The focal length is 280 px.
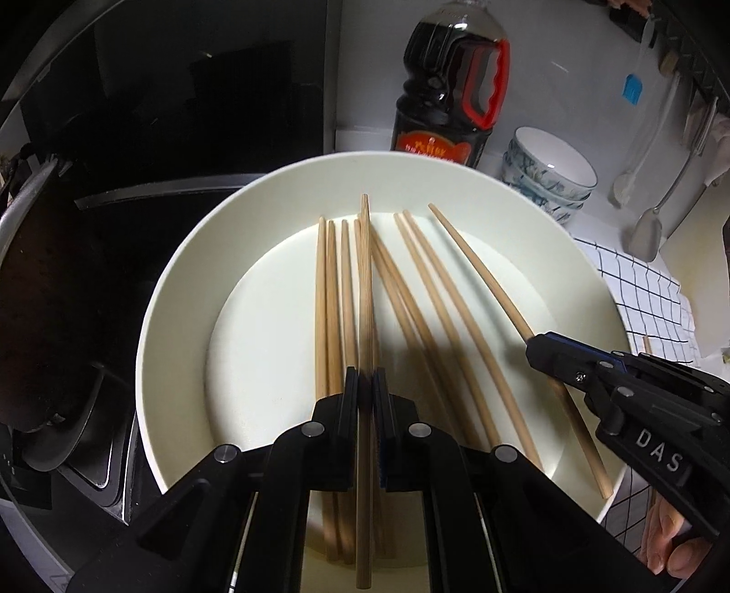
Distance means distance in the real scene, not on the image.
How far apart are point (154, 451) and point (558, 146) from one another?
1.502 ft

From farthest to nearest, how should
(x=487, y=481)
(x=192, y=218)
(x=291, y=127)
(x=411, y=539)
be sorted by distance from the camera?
(x=192, y=218)
(x=291, y=127)
(x=411, y=539)
(x=487, y=481)

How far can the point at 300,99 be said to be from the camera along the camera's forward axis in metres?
0.21

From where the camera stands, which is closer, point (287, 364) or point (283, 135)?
point (287, 364)

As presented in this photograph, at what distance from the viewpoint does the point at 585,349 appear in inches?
3.87

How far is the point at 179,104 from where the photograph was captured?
19.8 cm

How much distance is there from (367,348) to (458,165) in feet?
0.53

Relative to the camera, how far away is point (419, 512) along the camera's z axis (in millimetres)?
122

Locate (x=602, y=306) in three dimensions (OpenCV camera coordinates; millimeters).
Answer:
(173, 1, 151)

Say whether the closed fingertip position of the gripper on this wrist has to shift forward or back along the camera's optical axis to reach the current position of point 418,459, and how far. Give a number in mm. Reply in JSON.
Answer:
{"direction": "back", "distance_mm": 60}

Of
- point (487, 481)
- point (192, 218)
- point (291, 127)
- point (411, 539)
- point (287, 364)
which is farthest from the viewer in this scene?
point (192, 218)

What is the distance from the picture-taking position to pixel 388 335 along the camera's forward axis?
0.18 metres

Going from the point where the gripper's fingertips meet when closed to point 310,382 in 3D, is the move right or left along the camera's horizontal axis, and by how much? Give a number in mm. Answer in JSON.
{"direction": "left", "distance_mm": 32}

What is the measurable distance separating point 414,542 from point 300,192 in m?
0.24

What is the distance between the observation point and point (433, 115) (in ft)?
0.68

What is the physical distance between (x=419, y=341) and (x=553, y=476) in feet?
0.45

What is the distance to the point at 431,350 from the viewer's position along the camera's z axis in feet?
0.57

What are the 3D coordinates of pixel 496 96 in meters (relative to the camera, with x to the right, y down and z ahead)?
(0.116, -0.186, 0.177)

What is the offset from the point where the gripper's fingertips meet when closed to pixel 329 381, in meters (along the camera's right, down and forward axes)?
(-0.020, 0.009, 0.026)

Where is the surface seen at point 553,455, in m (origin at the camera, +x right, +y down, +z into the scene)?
(0.130, 0.103, 0.140)

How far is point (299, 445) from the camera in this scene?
2.78 inches

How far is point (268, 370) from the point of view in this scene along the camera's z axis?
0.526 ft

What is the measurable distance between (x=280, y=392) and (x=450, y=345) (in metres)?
0.11

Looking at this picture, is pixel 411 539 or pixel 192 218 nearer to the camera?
pixel 411 539

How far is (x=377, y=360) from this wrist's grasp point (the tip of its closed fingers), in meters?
0.04

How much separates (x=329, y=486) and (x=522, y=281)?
0.726 ft

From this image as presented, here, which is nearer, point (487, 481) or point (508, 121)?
point (487, 481)
